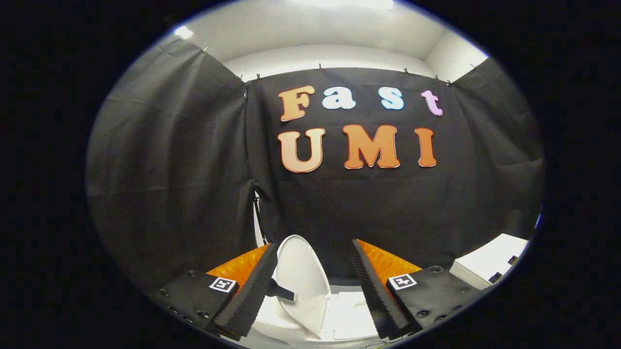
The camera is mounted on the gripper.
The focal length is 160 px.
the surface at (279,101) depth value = 111.8 centimetres
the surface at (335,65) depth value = 108.2 centimetres
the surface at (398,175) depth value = 98.0 centimetres
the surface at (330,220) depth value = 109.3 centimetres
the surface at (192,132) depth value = 67.0 centimetres
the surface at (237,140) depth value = 107.4 centimetres
